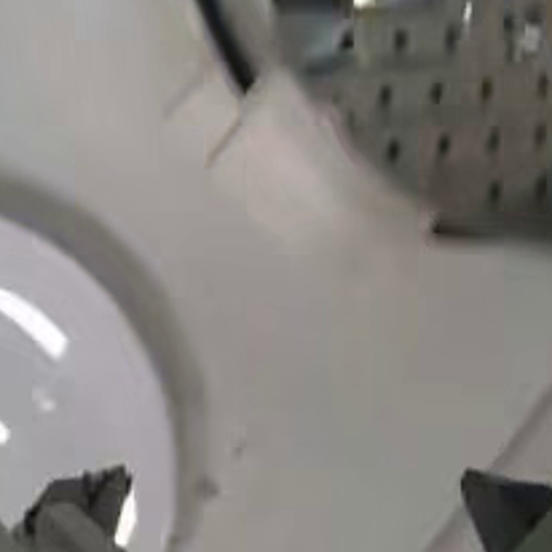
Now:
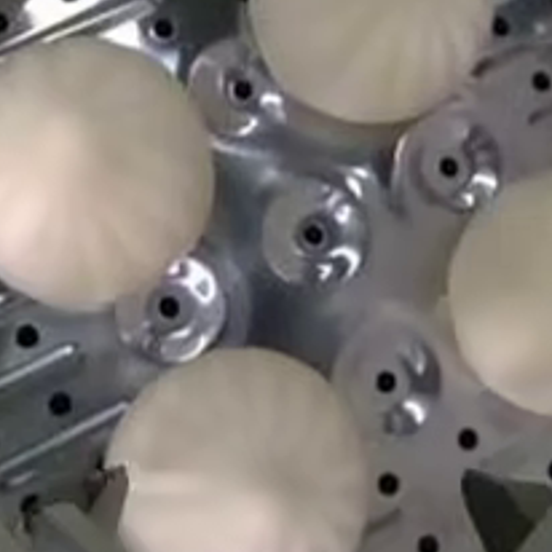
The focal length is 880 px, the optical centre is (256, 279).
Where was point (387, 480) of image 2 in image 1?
[486, 87]
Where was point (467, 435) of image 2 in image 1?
[543, 82]
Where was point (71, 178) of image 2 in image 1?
out of view
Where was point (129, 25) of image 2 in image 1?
out of view
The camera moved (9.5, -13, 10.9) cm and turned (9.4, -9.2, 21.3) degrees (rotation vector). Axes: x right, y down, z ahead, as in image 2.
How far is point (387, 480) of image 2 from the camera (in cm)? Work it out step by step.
In image 1: (486, 87)
Lens distortion: small
Without the rotation = (486, 87) rotated by (-9.4, 9.2, -21.3) degrees = (570, 128)
Shift in y = 128 - 480 = -352 px
Pixels from centre = 128 - 279 = -151 px
Depth = (focal length * move down - pixels from centre * move ahead) / shift = (880 * (-13) - (-151) * 10.9) / (-352) = (-11440 - (-1645.9)) / (-352) = -9794.1 / (-352) = 27.8 cm
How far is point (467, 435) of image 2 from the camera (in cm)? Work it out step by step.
In image 1: (543, 82)
Lens distortion: small
Without the rotation = (543, 82) rotated by (-9.4, 9.2, -21.3) degrees = (624, 101)
Shift in y = 101 - 435 = -334 px
Pixels from centre = 101 - 279 = -178 px
Depth = (focal length * move down - pixels from centre * move ahead) / shift = (880 * (-13) - (-178) * 10.9) / (-334) = (-11440 - (-1940.2)) / (-334) = -9499.8 / (-334) = 28.4 cm
